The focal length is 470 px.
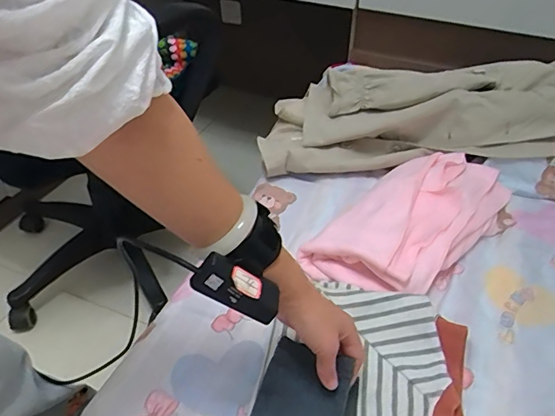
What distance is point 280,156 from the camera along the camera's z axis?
0.780 m

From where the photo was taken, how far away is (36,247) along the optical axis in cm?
128.0

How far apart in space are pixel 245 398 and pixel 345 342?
0.136 meters

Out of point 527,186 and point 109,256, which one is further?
point 109,256

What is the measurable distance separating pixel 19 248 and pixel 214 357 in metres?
0.944

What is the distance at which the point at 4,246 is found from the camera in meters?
1.275

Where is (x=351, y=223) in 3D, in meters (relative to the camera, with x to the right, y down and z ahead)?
(0.109, 0.023, 0.686)

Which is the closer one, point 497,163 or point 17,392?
point 17,392

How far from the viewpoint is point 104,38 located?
0.813 feet

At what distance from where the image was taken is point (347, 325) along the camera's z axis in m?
0.477

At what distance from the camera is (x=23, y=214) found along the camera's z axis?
4.258 feet

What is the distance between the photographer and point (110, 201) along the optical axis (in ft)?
3.783

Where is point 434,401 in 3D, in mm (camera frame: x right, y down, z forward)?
(169, 209, 499)

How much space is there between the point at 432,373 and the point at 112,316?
85.4 cm

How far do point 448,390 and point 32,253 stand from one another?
3.727ft

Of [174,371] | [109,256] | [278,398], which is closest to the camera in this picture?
[278,398]

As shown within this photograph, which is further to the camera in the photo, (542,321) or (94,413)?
(542,321)

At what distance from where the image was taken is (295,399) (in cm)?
47.5

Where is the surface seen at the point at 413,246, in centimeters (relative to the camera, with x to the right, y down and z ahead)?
(18.8, 5.4, 64.1)

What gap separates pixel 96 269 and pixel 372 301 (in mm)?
847

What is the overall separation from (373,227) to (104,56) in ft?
1.568

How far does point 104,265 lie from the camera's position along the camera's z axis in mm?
1199

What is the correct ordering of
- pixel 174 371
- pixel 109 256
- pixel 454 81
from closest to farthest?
pixel 174 371 → pixel 454 81 → pixel 109 256
